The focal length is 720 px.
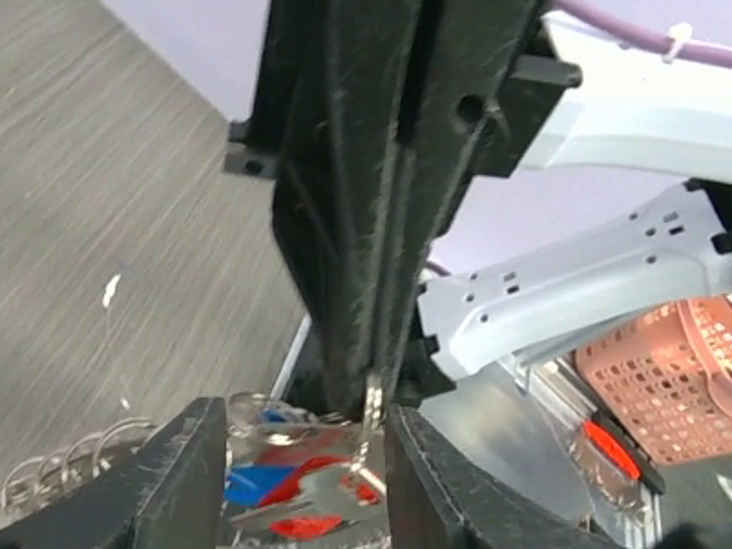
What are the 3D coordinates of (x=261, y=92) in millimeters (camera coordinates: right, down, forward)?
(-31, -54, 217)

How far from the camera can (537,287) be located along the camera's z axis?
48.2 centimetres

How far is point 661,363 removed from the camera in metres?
0.946

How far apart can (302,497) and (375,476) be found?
0.021m

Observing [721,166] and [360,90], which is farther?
[721,166]

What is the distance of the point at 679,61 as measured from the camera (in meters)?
0.349

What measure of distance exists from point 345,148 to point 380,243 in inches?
0.98

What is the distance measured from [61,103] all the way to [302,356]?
29.6 centimetres

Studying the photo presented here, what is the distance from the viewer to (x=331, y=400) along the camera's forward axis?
0.185 m

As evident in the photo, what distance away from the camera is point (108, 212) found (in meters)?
0.565

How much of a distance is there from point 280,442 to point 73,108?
1.648 feet

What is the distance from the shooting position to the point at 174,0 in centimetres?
73.5

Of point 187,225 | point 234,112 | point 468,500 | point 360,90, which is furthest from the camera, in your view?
point 234,112

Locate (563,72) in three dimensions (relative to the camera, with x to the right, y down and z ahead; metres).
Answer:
(0.081, -0.084, 0.311)

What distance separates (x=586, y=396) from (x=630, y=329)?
4.27 inches

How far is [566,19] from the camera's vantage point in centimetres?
34.1

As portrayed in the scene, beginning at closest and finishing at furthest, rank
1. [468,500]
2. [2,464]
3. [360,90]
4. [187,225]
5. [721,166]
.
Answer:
[468,500] < [360,90] < [721,166] < [2,464] < [187,225]

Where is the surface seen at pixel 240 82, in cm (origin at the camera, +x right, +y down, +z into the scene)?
(-13.5, -20.3, 77.3)

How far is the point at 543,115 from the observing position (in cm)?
31.8

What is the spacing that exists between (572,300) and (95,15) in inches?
20.24

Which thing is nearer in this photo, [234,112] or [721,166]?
[721,166]

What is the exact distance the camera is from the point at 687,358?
0.927 meters

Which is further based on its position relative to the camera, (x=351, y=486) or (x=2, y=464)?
(x=2, y=464)
